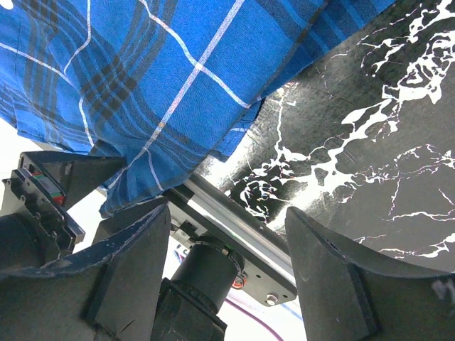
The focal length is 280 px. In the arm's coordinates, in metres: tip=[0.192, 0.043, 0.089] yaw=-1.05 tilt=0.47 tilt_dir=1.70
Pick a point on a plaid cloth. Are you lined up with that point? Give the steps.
Plaid cloth: pixel (158, 83)
Going straight down, the gripper lands at: (275, 133)
Error right in the picture ≈ -0.072 m
Error up in the picture ≈ 0.040 m
Picture right, in the arm's axes = (cos(yaw), sin(yaw)) = (cos(-1.05), sin(-1.05)) = (0.498, -0.867)
Picture up, in the arm's axes = (-sin(yaw), cos(yaw)) = (0.867, 0.498)
Move = error right × picture right + error up × picture up = -0.072 × (0.498, -0.867) + 0.040 × (0.867, 0.498) = (-0.001, 0.082) m
New position = tip + move = (0.192, 0.043) + (-0.001, 0.082) = (0.191, 0.125) m
Distance to move = √((-0.001)² + 0.082²) = 0.082 m
Lined up (within 0.02 m)? 0.082 ≥ 0.02, so no
